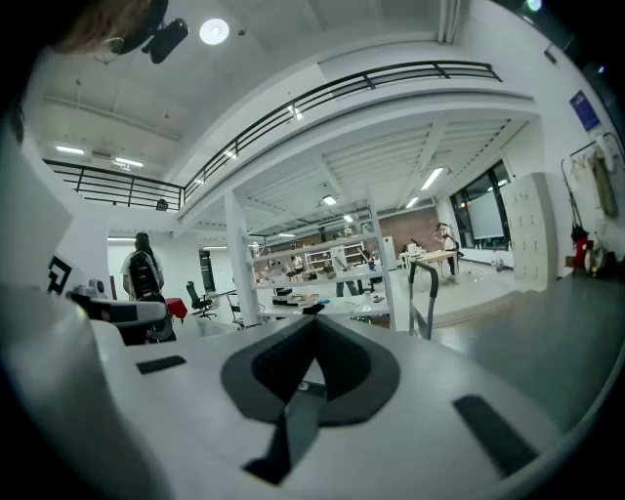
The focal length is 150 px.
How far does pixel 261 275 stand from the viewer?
7.469 ft

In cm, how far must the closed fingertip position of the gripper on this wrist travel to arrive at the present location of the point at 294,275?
194.4

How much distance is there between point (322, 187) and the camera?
336.8cm

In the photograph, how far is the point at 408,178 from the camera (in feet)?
10.836

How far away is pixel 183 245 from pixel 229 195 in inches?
154.47

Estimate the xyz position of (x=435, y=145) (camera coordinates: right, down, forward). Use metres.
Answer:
(1.994, -1.643, 1.761)

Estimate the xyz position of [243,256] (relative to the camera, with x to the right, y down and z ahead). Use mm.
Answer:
(-1138, 185, 2211)

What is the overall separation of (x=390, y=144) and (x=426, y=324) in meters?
2.628

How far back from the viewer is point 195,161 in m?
2.985

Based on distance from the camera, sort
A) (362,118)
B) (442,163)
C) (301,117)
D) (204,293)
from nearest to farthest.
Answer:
(362,118)
(301,117)
(442,163)
(204,293)

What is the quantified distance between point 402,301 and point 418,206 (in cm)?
345.0

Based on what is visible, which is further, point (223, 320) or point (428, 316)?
point (223, 320)

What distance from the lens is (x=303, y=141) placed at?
166.8 centimetres

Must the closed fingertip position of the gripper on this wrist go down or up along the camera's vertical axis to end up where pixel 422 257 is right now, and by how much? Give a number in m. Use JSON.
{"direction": "down", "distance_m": 0.254}

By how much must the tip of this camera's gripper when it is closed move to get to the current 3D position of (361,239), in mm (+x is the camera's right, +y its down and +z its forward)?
(510, -107, 1434)

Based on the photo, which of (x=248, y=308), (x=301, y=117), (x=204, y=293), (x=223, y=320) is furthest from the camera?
(x=204, y=293)

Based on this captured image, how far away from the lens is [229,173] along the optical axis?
2.152 m

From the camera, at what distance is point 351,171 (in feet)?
9.212

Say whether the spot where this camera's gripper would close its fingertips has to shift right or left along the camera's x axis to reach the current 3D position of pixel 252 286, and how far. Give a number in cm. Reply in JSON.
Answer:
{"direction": "left", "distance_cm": 99.0}

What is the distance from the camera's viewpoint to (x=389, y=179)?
3286 mm

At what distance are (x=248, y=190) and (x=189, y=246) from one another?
148.83 inches

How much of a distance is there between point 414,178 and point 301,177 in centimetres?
275.8

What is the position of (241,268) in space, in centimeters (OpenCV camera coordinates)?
(-113.7, 36.2, 213.4)

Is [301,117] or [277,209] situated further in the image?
[277,209]

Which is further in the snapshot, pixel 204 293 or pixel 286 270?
pixel 204 293

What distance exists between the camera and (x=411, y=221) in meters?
4.640

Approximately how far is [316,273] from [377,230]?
869 mm
